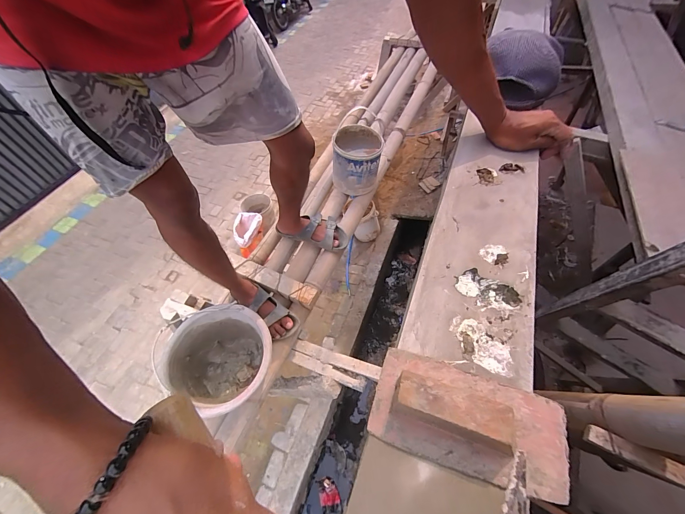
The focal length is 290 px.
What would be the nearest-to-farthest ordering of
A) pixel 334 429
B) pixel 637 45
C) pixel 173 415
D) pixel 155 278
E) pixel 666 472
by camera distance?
pixel 173 415, pixel 666 472, pixel 637 45, pixel 334 429, pixel 155 278

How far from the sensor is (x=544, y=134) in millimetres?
457

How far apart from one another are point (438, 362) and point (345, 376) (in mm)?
574

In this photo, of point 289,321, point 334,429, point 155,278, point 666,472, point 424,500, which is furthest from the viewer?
point 155,278

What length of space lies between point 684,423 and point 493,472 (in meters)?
0.421

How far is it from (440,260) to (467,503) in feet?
0.792

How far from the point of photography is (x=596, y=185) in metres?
1.513

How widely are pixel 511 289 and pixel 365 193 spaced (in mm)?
812

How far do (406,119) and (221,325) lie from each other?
1.142 metres

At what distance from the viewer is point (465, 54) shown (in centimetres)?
40.1

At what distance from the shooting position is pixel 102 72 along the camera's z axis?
1.246ft

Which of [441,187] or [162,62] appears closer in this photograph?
[162,62]

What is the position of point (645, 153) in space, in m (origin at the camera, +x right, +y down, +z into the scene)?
(0.918, -0.313, 0.882)

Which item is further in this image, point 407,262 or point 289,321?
point 407,262

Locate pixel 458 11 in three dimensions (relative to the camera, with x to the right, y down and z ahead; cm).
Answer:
(14.9, -31.4, 37.2)

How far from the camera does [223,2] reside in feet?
1.410

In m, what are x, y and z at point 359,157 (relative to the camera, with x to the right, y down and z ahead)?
(0.058, -0.332, 0.975)

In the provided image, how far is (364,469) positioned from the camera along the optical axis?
0.841 ft

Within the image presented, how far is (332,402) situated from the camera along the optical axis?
2.016m

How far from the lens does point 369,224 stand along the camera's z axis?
2.450 metres

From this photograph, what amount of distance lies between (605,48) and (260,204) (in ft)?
7.618

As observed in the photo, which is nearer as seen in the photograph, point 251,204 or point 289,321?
point 289,321

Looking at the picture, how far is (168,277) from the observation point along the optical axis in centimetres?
242.3
